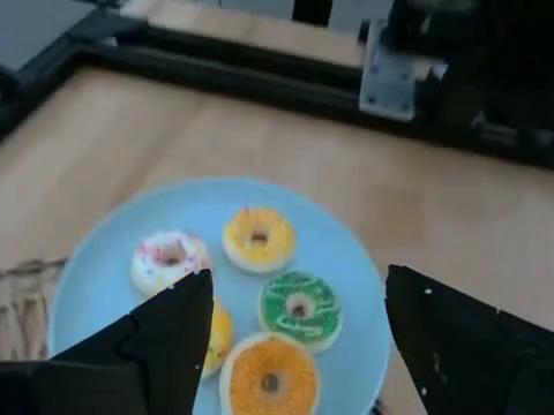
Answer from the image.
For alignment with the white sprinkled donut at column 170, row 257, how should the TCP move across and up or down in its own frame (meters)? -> left 0.060 m, down 0.038 m
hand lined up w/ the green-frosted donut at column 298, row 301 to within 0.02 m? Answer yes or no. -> no
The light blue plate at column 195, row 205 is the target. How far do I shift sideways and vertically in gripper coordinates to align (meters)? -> left 0.051 m, down 0.020 m
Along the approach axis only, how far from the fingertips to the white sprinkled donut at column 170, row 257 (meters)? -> around 0.086 m
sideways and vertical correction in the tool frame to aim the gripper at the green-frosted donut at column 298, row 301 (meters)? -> right 0.008 m, down 0.053 m
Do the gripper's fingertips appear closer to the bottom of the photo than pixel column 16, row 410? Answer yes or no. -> no
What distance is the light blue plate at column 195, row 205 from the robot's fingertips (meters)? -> around 0.134 m
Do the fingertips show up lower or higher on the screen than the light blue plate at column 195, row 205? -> lower
